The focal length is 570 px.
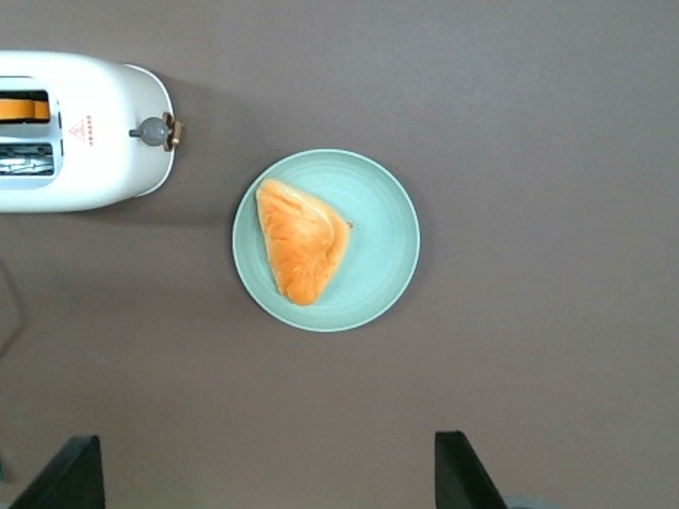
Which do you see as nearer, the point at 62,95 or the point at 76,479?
the point at 76,479

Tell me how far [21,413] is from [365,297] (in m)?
0.427

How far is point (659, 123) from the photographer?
604mm

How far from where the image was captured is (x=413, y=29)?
1.888ft

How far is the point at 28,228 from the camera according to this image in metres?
0.603

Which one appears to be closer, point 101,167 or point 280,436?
point 101,167

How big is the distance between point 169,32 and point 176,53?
0.022 meters

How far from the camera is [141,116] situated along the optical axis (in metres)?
0.468

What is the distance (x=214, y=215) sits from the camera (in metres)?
0.608

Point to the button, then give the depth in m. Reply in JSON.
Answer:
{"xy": [149, 132], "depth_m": 0.454}

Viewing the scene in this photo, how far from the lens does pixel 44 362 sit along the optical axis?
636 mm

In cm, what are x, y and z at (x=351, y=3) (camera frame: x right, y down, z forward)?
(1.2, -25.7, 56.8)

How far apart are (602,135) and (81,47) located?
556 millimetres

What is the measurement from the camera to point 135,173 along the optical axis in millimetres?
471

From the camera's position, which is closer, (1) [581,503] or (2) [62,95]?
(2) [62,95]

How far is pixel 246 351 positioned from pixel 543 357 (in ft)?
1.105

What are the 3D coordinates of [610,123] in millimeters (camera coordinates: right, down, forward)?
(285, -139, 602)

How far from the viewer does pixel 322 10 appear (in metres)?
0.568
